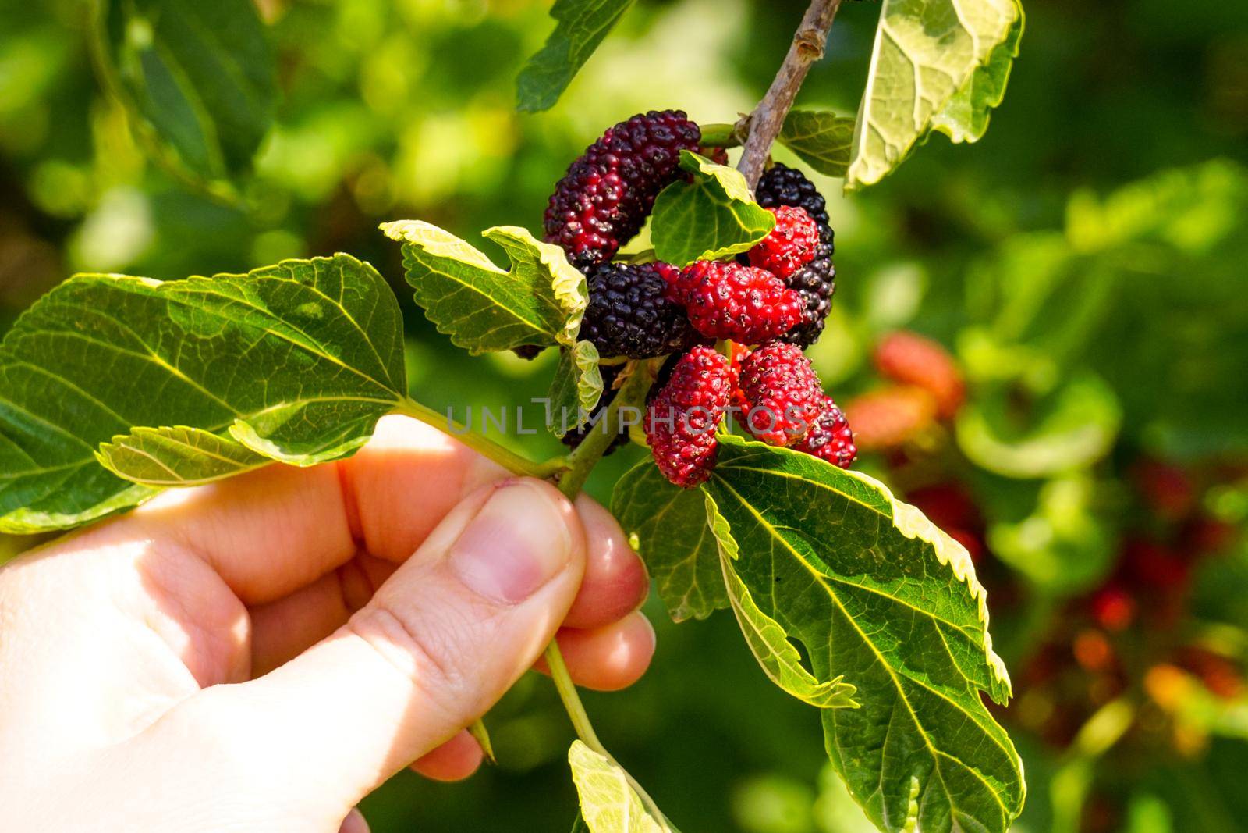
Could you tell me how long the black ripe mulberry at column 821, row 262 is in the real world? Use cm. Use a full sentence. End to end, the black ripe mulberry at column 821, row 262 spans about 2.6 centimetres.
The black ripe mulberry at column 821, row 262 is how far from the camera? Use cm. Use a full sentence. The black ripe mulberry at column 821, row 262 lies at roughly 26.1 centimetres from the camera.
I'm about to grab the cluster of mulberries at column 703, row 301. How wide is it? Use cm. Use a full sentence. The cluster of mulberries at column 703, row 301 is approximately 4.9 centimetres in width.
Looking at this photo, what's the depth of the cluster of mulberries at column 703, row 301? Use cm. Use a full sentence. Along the camera's viewing axis, the cluster of mulberries at column 703, row 301 is 24.9 centimetres out.
